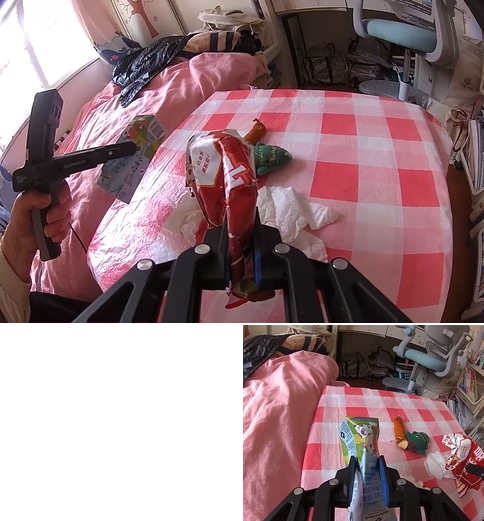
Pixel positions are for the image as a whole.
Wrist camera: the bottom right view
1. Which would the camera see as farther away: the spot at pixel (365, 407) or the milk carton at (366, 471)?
spot at pixel (365, 407)
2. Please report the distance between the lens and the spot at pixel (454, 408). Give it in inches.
31.1
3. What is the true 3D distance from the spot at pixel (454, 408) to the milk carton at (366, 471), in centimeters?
105.5
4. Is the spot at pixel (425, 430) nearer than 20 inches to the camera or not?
yes
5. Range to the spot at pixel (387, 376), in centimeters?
136.1
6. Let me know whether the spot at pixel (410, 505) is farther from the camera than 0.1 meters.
no
